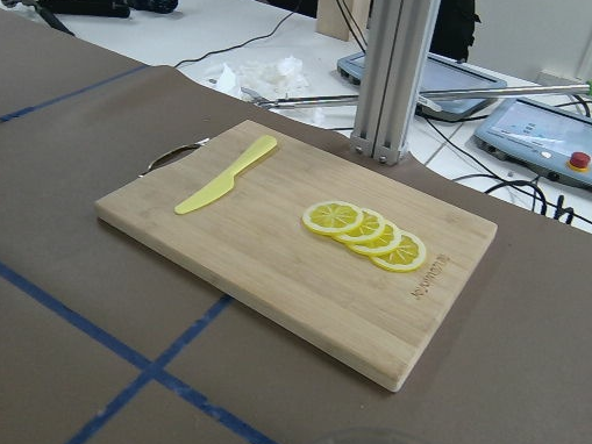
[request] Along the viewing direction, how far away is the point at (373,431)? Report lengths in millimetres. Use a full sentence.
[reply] The estimated depth of the point at (373,431) from the camera is 370 millimetres.
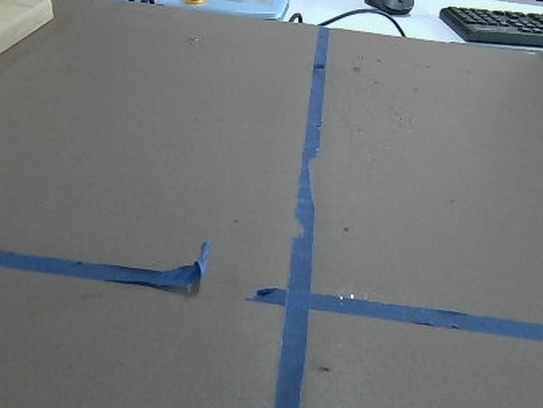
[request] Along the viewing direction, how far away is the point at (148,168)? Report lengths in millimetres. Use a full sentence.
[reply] The estimated depth of the point at (148,168) from the camera is 342 millimetres.
